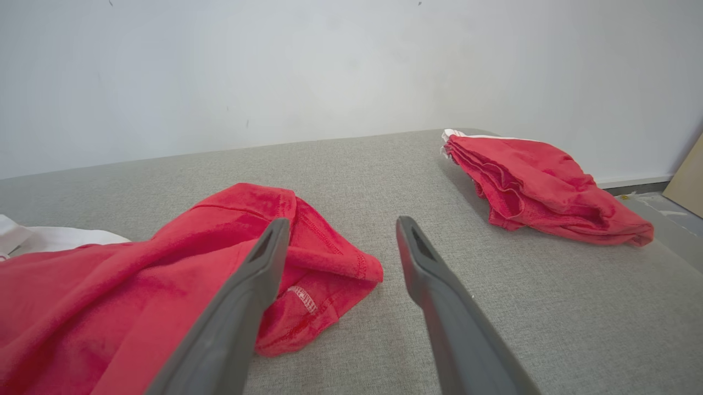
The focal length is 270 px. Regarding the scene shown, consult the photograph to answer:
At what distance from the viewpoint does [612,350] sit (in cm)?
16.7

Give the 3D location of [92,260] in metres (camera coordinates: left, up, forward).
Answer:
(0.173, -0.029, 0.173)

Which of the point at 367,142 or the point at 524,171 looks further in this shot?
the point at 367,142

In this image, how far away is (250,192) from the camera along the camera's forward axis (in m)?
0.23

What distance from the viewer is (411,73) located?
57.0 cm

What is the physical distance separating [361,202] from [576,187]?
9.17 inches

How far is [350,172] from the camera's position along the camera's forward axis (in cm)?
34.1

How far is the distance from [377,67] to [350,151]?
0.879 ft

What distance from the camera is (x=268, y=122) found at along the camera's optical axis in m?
0.60

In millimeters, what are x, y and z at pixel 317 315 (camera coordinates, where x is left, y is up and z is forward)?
(23, -66, 180)

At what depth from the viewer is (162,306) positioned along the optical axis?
5.92 inches

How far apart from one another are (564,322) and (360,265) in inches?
5.85

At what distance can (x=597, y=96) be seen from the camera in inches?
24.89

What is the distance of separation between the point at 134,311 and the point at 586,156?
991 millimetres

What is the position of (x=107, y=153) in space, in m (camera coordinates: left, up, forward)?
(0.556, 0.145, 0.595)

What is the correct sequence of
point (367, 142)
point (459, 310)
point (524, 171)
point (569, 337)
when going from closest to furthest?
point (459, 310)
point (569, 337)
point (524, 171)
point (367, 142)

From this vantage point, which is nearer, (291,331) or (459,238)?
(291,331)

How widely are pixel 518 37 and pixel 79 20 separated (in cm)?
85.6

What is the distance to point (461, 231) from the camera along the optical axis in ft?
0.82

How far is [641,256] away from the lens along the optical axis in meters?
0.22

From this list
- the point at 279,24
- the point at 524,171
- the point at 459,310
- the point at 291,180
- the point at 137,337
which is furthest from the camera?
the point at 279,24

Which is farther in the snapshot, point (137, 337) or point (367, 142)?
point (367, 142)

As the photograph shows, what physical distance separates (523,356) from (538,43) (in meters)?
0.67
